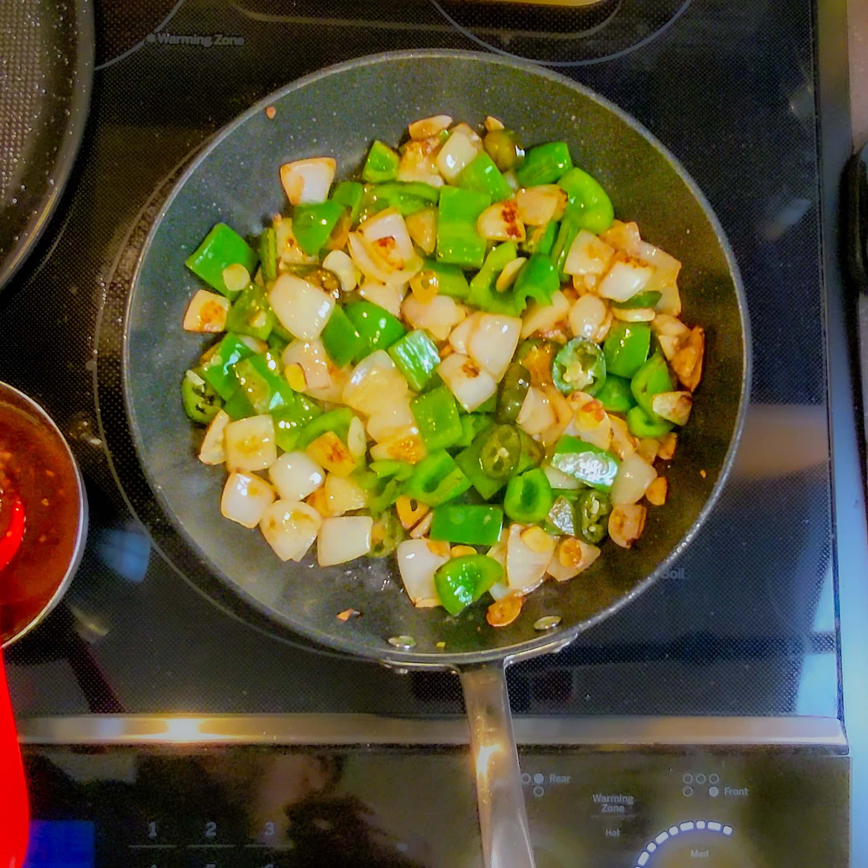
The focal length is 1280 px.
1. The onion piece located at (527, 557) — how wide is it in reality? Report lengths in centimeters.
2.1 centimetres.
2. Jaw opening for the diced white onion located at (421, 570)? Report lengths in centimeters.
2.4 centimetres.
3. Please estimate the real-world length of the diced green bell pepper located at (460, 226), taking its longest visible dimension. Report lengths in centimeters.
3.7 centimetres.
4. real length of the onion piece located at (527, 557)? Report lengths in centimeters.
3.2 centimetres.
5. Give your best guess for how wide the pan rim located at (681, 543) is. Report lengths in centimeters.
27.4 centimetres.
